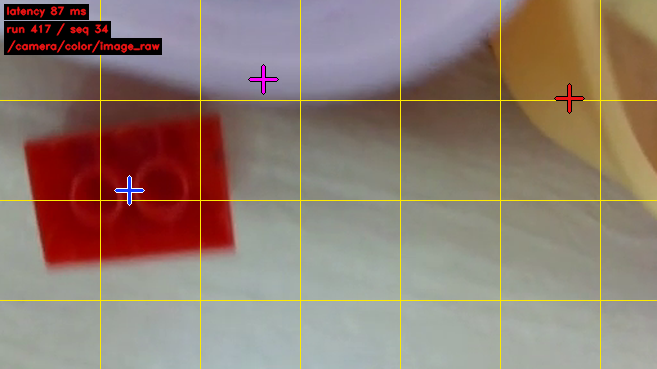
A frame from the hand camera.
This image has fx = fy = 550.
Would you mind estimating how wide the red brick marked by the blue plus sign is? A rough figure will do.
The red brick marked by the blue plus sign: about 0.03 m.
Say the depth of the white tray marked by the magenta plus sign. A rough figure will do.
About 0.08 m.
